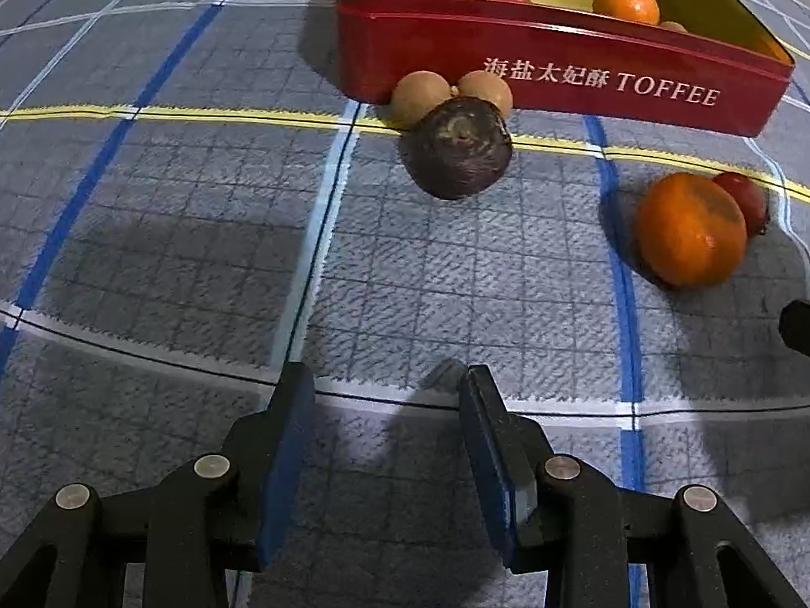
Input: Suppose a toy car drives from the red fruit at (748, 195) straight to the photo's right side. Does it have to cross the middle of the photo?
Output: no
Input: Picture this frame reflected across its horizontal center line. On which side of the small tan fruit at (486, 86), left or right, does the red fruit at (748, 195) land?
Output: right
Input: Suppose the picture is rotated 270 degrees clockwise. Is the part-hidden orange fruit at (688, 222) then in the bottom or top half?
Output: top
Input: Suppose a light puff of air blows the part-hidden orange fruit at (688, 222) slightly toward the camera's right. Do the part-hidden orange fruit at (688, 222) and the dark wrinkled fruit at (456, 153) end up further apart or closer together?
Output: further apart
